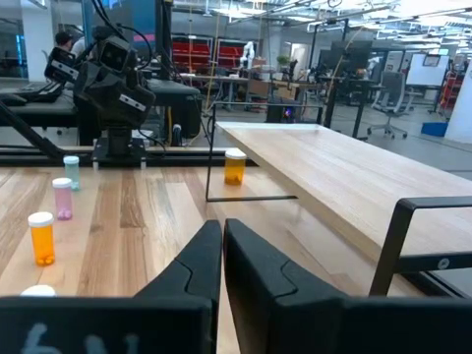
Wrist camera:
the white cap at pixel <41, 219> side relative to gripper (left/right)	Left.
tool tip to the pink bottle at pixel <63, 183>	0.414 m.
axial distance tip to the white cap at pixel <41, 219>	0.230 m.
